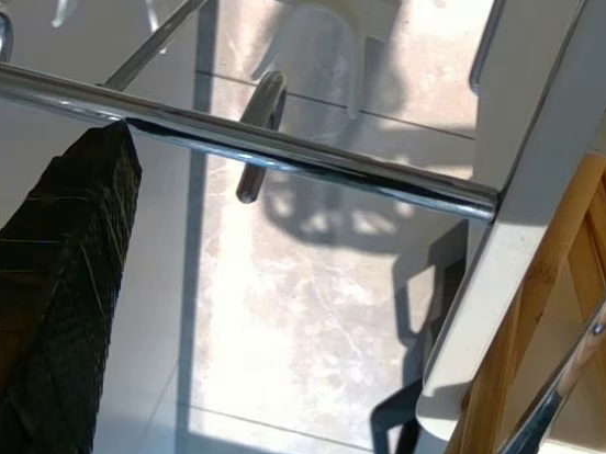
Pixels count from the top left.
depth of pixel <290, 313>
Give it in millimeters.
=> The depth of pixel <290, 313> is 986 millimeters.
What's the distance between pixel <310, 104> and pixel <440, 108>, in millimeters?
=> A string stretched from pixel <310, 104> to pixel <440, 108> would measure 146 millimeters.
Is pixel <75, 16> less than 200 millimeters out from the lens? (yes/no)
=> No.
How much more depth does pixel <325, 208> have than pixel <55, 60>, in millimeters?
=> The depth offset of pixel <325, 208> relative to pixel <55, 60> is 461 millimeters.
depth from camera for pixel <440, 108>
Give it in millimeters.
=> Seen from the camera, pixel <440, 108> lies at a depth of 747 millimeters.
